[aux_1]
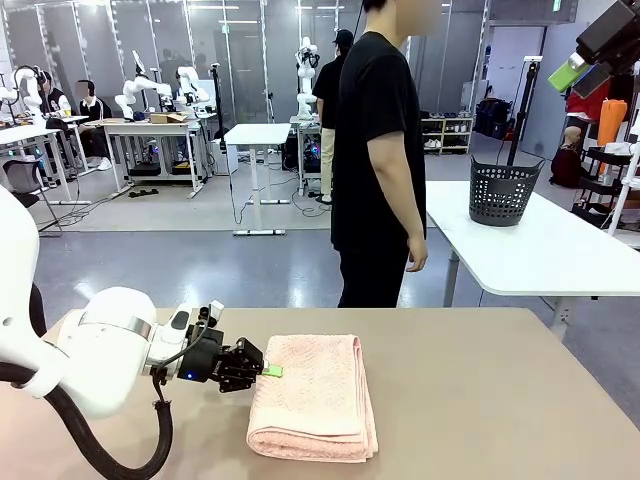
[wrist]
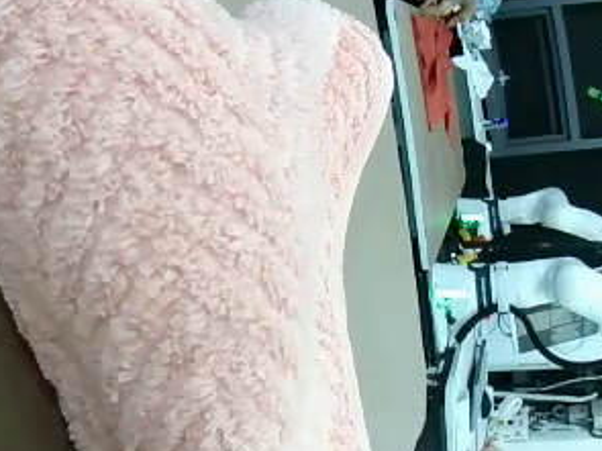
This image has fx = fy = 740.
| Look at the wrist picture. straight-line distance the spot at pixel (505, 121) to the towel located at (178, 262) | 433.6 cm |
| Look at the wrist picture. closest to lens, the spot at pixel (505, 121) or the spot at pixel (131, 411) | the spot at pixel (131, 411) |
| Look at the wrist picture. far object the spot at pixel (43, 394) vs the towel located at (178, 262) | the spot at pixel (43, 394) |
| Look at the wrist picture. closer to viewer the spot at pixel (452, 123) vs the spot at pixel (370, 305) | the spot at pixel (370, 305) |
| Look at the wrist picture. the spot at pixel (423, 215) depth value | 162.5 cm |
